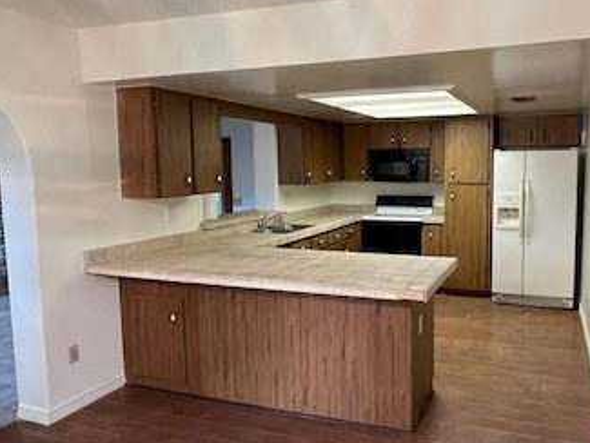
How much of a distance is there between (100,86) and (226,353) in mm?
1957

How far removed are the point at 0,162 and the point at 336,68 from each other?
6.72 ft

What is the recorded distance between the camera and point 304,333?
308 centimetres

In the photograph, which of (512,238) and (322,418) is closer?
(322,418)

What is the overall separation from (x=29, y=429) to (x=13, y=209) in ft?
4.30

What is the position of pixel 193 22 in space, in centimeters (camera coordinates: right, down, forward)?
(-56, -116, 302)

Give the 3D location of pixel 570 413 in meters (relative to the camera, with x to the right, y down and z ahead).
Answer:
(1.72, 1.19, 2.85)

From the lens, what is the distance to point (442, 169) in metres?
5.59

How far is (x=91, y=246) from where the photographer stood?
355 cm

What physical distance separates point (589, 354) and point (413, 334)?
6.27 feet

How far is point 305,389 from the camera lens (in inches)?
123

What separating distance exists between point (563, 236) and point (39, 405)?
465 centimetres

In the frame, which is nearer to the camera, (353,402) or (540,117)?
(353,402)

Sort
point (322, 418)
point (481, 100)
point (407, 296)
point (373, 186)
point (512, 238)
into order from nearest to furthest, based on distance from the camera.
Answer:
point (407, 296) < point (322, 418) < point (481, 100) < point (512, 238) < point (373, 186)

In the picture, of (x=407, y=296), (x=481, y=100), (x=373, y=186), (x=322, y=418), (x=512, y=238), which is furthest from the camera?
(x=373, y=186)

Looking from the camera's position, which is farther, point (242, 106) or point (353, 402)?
point (242, 106)

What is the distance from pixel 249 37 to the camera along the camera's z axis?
112 inches

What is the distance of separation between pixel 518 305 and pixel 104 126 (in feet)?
14.0

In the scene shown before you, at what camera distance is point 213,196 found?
491 centimetres

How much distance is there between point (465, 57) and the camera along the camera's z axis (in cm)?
244

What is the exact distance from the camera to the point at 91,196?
139 inches

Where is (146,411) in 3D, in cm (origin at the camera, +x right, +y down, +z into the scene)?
(-90, 121, 339)

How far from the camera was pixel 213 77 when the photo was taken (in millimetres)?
3225
